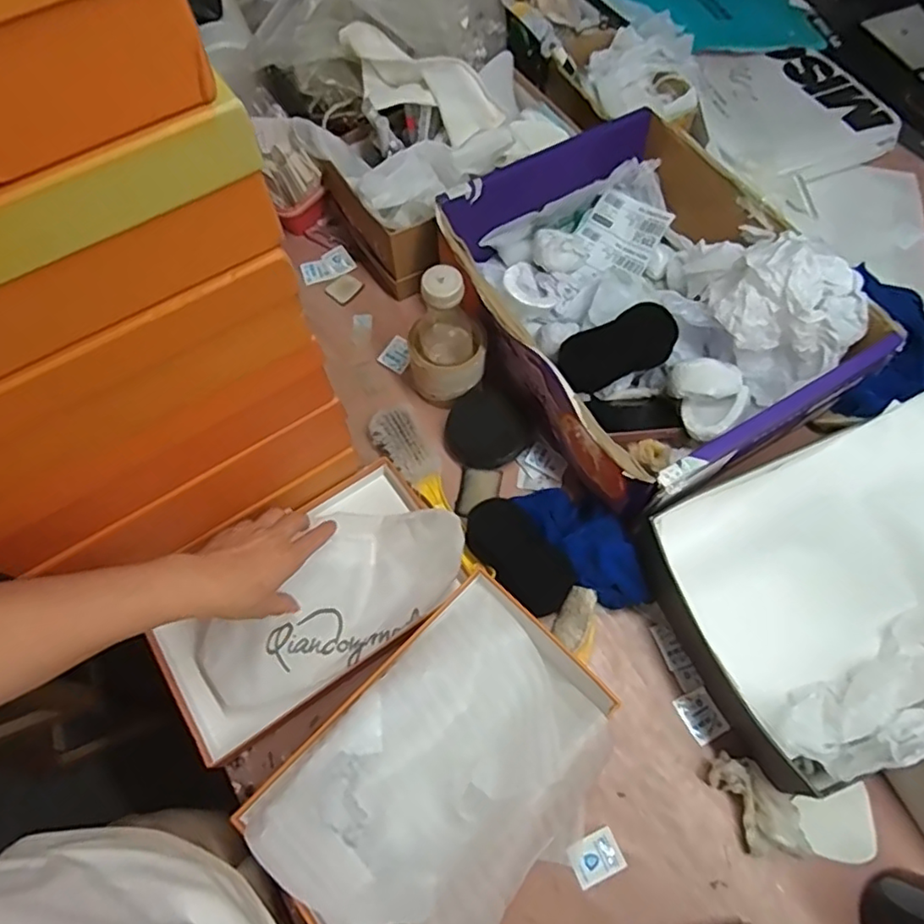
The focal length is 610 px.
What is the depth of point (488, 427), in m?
0.688
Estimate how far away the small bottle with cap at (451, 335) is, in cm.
65.4
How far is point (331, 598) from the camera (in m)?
0.575
